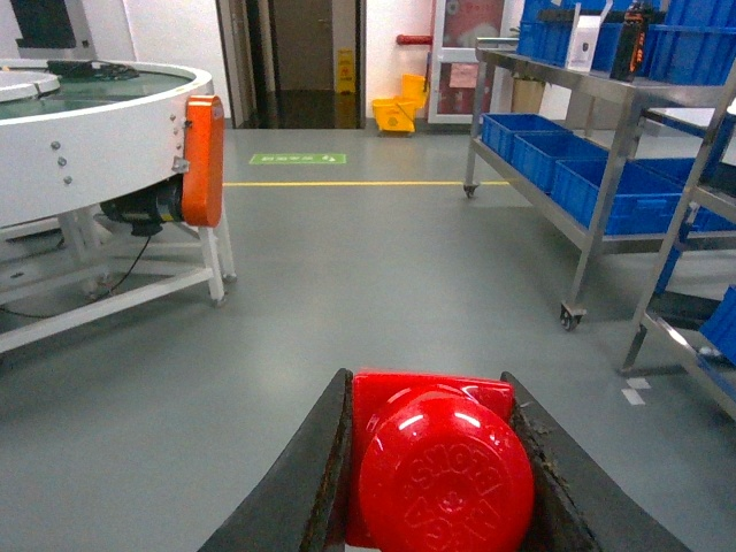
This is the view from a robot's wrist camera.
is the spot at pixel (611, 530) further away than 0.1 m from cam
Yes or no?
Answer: No
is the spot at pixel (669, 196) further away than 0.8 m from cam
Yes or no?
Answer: Yes
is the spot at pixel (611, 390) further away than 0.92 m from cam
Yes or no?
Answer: Yes
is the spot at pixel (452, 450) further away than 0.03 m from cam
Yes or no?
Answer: Yes
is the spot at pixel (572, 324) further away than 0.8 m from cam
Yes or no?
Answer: Yes
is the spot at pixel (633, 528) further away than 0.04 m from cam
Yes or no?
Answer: Yes
